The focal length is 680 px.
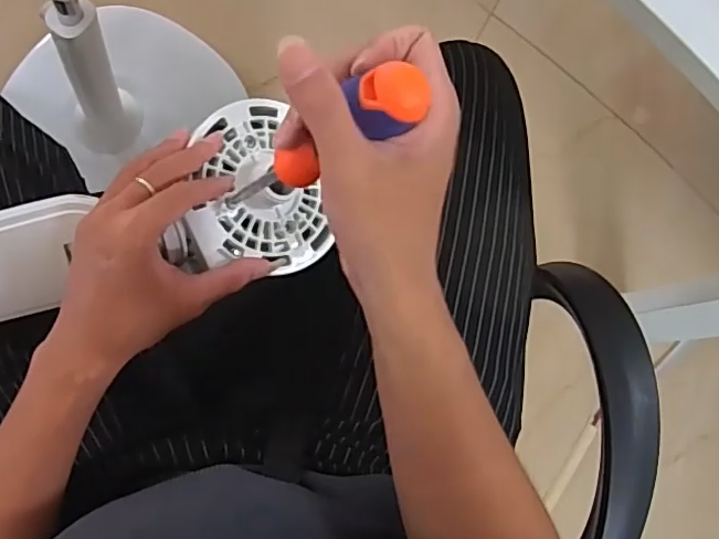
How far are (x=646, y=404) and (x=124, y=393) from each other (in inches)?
15.88

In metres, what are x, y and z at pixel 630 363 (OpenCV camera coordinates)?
(0.211, 0.071, 0.492)

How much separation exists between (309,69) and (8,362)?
0.306m

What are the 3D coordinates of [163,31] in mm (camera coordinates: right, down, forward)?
(-320, -404, 1063)

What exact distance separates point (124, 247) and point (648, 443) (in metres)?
0.410

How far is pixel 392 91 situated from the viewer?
270 mm

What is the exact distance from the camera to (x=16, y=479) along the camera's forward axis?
0.332 metres

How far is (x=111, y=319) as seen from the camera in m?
0.352

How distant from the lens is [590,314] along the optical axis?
50.9 centimetres

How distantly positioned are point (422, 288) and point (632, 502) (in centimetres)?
31.3

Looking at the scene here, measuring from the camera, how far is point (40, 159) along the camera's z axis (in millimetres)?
499

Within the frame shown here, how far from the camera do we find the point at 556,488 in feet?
3.984

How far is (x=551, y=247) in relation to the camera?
1.229 metres

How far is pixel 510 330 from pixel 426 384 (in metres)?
0.210

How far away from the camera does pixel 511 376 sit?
50.8 centimetres

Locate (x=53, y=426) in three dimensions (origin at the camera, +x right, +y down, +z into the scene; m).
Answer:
(-0.168, 0.089, 0.345)

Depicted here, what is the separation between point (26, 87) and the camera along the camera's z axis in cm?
99.6
